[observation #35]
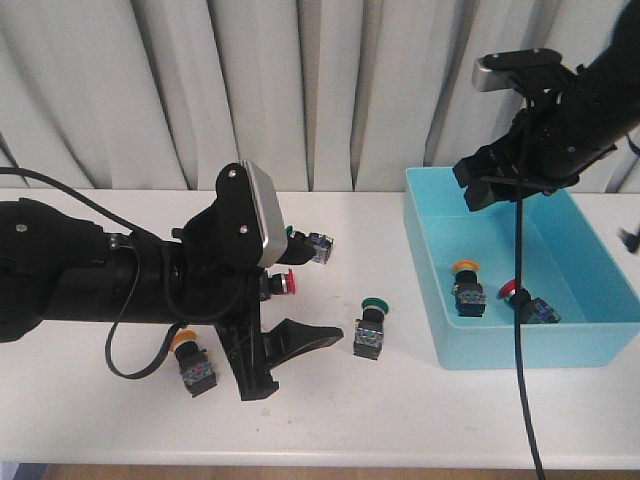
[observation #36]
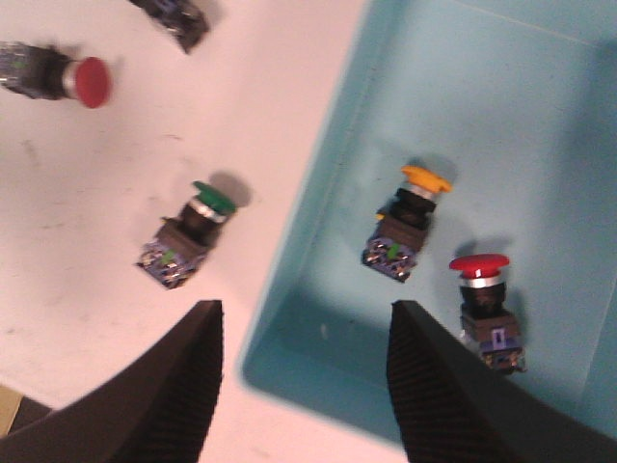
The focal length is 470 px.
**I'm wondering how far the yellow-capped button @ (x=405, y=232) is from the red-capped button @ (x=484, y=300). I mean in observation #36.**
66 mm.

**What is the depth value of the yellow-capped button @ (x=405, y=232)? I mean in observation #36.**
322 mm.

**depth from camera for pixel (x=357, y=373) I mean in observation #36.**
349 mm.

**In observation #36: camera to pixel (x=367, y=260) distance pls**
328 mm.

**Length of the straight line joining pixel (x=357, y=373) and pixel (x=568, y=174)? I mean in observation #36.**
211 mm.

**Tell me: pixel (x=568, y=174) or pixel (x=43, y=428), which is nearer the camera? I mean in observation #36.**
Pixel (x=43, y=428).

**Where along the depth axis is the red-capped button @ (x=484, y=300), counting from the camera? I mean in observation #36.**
310 mm.

